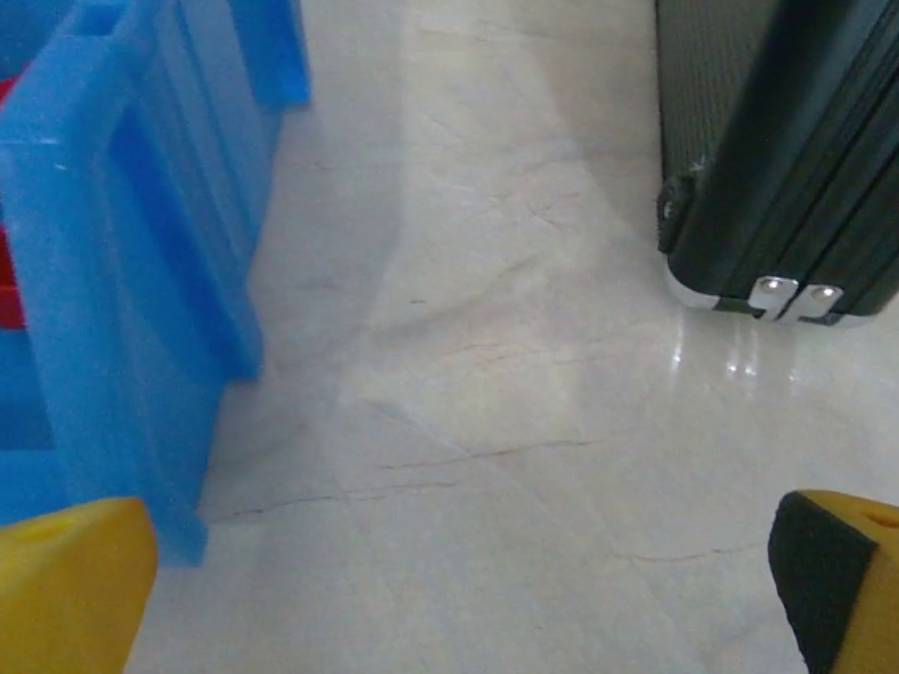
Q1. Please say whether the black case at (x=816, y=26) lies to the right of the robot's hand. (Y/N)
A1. Y.

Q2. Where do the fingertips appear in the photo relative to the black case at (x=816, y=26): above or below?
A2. Below.

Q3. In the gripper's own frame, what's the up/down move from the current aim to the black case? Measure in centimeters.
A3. 6.5 up

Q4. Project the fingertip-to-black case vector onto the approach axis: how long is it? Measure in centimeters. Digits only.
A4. 6.9

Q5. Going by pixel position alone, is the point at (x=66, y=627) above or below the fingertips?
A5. Below.

